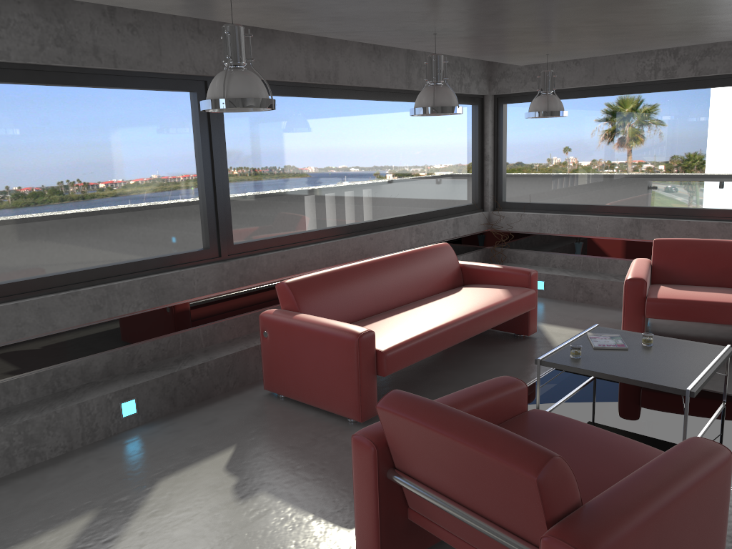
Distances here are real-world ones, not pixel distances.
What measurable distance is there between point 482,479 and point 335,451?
6.23 feet

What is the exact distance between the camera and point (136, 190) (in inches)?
188

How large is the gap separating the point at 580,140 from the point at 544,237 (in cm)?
124

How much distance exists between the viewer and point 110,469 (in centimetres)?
386

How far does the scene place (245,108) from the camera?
3.48 m

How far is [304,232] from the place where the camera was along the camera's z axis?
19.8 feet

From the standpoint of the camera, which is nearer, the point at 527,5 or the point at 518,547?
the point at 518,547

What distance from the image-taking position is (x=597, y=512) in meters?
2.06

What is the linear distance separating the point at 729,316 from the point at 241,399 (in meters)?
3.99

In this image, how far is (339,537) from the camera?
3.10 m

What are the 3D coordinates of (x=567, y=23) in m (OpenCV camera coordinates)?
(1.37, -1.70, 4.30)

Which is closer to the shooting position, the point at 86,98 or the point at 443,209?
the point at 86,98

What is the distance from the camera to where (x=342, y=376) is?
430 centimetres

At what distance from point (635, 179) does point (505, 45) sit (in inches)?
117

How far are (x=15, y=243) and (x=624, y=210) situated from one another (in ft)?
20.4

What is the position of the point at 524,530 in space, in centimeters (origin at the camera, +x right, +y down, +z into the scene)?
(54, 87, 217)

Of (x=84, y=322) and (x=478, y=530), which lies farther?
(x=84, y=322)

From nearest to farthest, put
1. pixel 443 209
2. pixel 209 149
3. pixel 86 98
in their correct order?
pixel 86 98 < pixel 209 149 < pixel 443 209

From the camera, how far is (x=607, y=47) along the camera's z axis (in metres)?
5.52

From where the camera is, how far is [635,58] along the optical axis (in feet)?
22.6

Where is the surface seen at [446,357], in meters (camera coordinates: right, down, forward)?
(0.72, 0.74, 5.67)

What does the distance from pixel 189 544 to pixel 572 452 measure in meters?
1.87

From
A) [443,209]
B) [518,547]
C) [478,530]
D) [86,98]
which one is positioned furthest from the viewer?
[443,209]
